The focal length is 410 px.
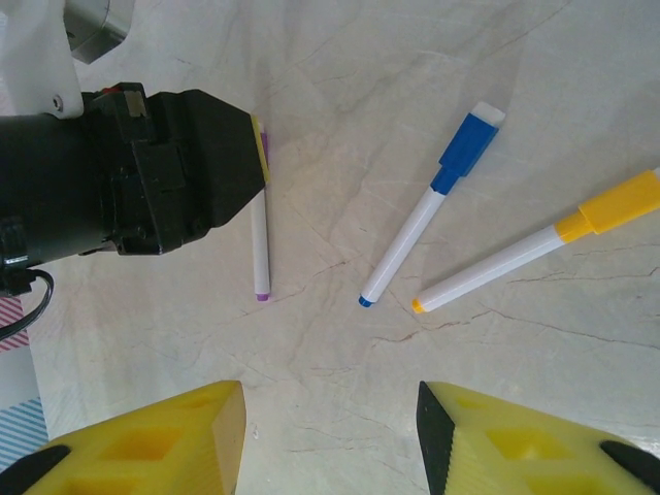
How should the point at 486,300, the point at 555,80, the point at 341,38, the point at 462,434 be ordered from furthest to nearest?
the point at 341,38
the point at 486,300
the point at 555,80
the point at 462,434

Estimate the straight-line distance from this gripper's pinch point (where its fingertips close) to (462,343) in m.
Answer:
0.119

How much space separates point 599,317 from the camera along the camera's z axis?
0.515ft

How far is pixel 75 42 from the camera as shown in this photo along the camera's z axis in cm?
16.4

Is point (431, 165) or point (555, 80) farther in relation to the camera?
point (431, 165)

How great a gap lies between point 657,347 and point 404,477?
0.464ft

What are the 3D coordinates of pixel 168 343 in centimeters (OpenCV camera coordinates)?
(-14.0, 8.5, 36.2)

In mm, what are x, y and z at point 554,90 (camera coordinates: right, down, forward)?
(90, -62, 157)

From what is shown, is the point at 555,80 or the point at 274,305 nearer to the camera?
the point at 555,80

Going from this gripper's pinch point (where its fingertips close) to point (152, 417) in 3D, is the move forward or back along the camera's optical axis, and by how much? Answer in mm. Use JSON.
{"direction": "back", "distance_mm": 21}

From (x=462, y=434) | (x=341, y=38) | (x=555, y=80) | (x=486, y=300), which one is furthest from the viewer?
(x=341, y=38)

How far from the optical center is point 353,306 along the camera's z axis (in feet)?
0.754

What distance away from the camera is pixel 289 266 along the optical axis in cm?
25.7

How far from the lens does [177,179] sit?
15.5 cm

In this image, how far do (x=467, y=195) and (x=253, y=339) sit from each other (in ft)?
0.589

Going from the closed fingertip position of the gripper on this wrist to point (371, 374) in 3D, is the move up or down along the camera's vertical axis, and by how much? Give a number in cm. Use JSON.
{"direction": "down", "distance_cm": 3.6}

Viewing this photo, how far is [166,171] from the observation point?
0.152 metres

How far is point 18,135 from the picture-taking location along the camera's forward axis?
0.455 ft

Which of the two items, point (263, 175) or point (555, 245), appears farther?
point (263, 175)

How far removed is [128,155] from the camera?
14.6 centimetres

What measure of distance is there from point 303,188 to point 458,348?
123 mm

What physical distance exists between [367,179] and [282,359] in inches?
5.31

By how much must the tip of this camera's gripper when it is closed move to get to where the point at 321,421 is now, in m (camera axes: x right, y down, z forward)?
(-0.004, 0.075, 0.164)

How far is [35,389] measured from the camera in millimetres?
661

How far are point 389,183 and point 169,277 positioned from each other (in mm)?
225

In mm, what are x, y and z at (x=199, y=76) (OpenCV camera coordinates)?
(-90, -123, 288)

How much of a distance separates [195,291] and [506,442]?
28.9 cm
